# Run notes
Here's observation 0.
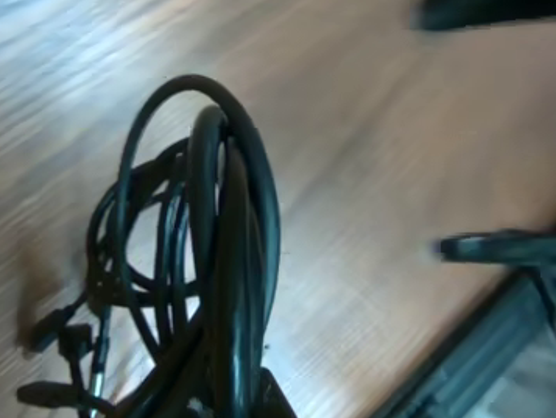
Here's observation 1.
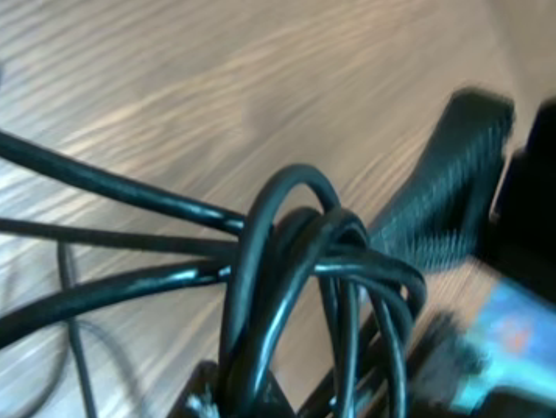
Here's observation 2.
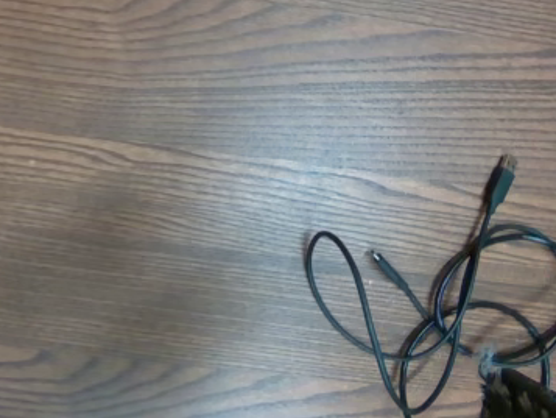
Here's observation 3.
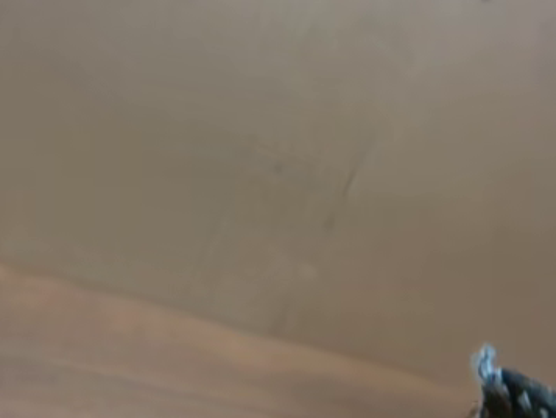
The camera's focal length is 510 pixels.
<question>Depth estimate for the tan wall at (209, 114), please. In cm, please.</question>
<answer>About 60.0 cm.</answer>
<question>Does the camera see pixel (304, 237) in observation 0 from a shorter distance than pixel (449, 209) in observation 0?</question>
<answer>Yep.</answer>
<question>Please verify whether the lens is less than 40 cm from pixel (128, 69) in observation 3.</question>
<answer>Nope.</answer>
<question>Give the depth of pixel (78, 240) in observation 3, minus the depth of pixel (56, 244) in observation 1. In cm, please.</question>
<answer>28.5 cm.</answer>
